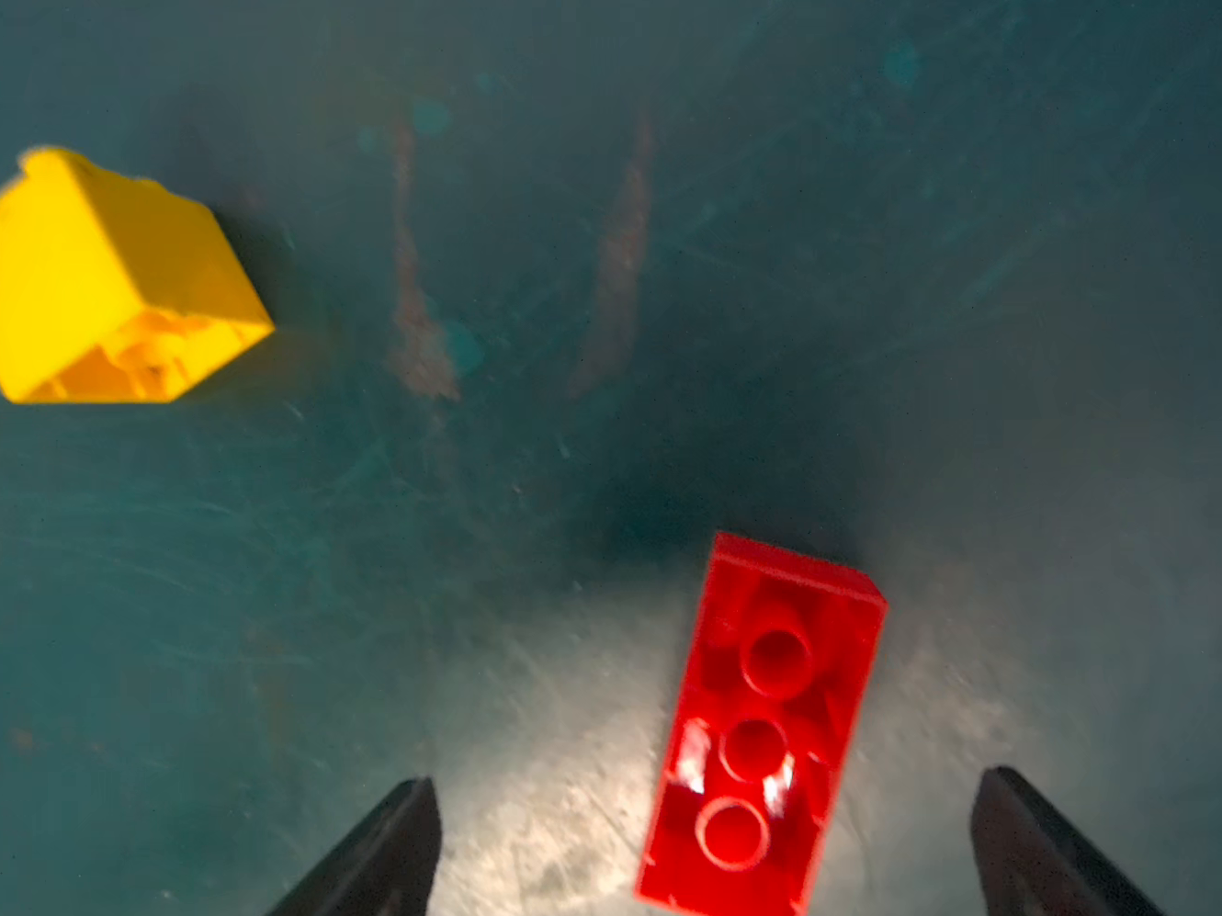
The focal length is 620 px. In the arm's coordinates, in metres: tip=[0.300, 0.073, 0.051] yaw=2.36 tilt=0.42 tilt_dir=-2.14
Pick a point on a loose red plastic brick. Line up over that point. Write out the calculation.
Loose red plastic brick: at (760, 741)
Going straight down, the gripper lands at: (685, 739)
Error right in the image ≈ 0.014 m
Error up in the image ≈ 0.000 m
Image right, in the arm's axes = (cos(yaw), sin(yaw)) = (cos(2.36), sin(2.36)) = (-0.710, 0.704)
Image up, in the arm's axes = (-sin(yaw), cos(yaw)) = (-0.704, -0.710)
Move = error right · image right + error up · image up = 0.014 · (-0.710, 0.704) + 0.000 · (-0.704, -0.710) = (-0.010, 0.010) m
Goal = tip + move = (0.300, 0.073) + (-0.010, 0.010) = (0.290, 0.083) m
Distance to move = √((-0.010)² + 0.010²) = 0.014 m
Lined up already (within 0.02 m)? 0.014 < 0.02, so yes
